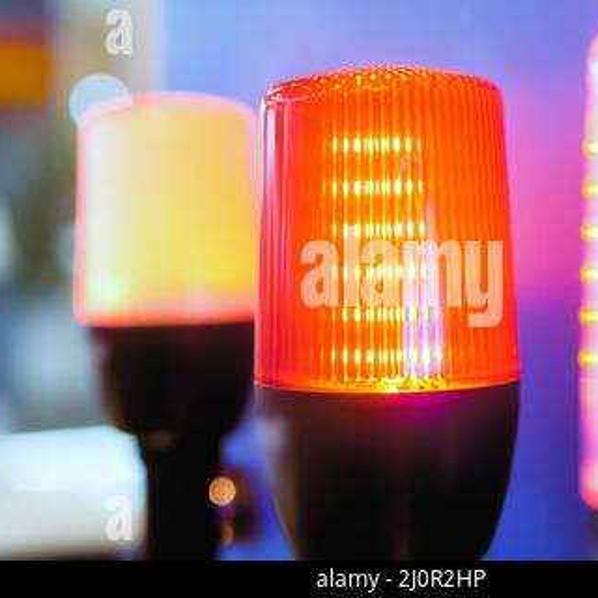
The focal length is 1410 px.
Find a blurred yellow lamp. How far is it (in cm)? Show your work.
Pixel: (170, 292)
Endpoints: (163, 94), (182, 557)
Span in pixels = sqrt((182 - 163)**2 + (557 - 94)**2) = 463 px
Real span ~ 16.1 cm
Distance = focal length * real span / span in pixels = 1410 * 16.1 / 463 = 49.0 cm
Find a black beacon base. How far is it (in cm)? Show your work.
Pixel: (389, 469)
Endpoints: (271, 473), (509, 468)
Span in pixels = sqrt((509 - 271)**2 + (473 - 468)**2) = 238 px
Real span ~ 7.3 cm
Distance = focal length * real span / span in pixels = 1410 * 7.3 / 238 = 43.2 cm
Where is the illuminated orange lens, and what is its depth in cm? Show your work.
Pixel: (384, 236)
Endpoints: (384, 68), (387, 389)
Span in pixels = sqrt((387 - 384)**2 + (389 - 68)**2) = 321 px
Real span ~ 10.0 cm
Distance = focal length * real span / span in pixels = 1410 * 10.0 / 321 = 43.9 cm
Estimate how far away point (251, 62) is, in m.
0.51
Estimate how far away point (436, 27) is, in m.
0.50
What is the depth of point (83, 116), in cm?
50.6
